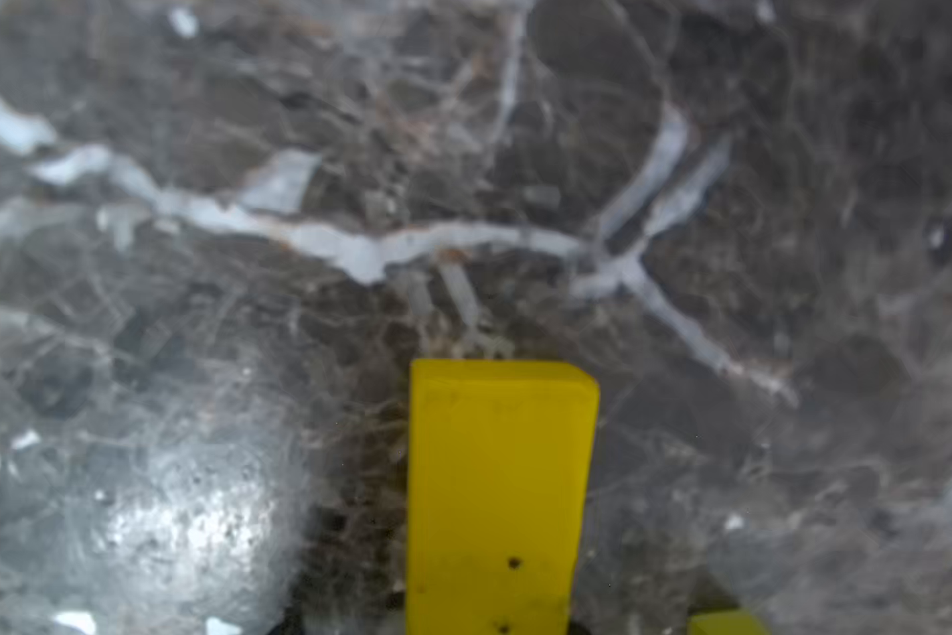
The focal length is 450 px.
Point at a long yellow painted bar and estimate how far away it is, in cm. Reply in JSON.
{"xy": [503, 442], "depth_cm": 7.0}
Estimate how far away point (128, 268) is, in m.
0.075
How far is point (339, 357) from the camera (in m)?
0.082
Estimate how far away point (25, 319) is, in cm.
7.6
